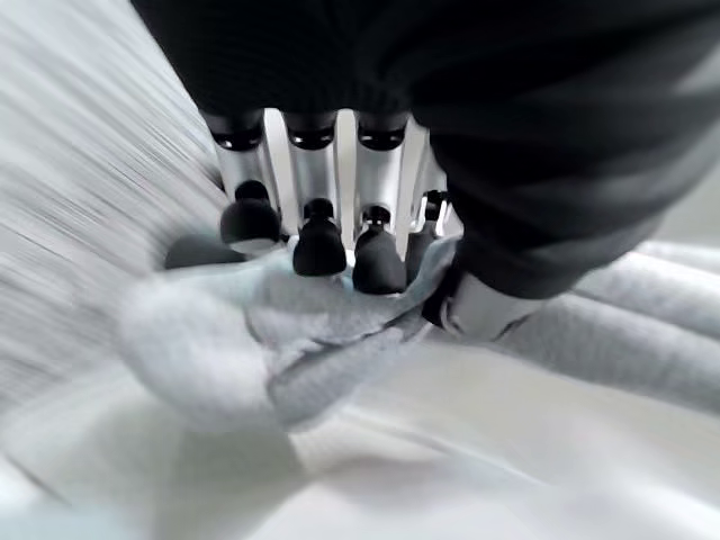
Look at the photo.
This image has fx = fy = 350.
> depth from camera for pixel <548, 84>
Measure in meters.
About 0.041 m
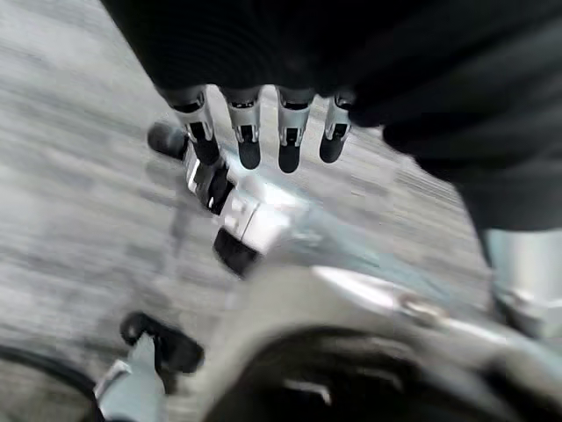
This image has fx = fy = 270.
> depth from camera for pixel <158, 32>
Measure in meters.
About 0.054 m
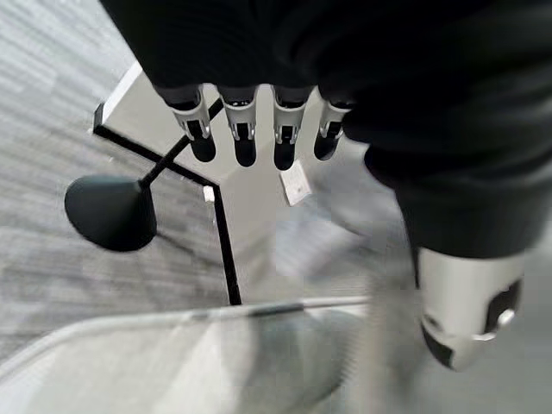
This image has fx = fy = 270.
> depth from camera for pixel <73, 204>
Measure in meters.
About 0.658 m
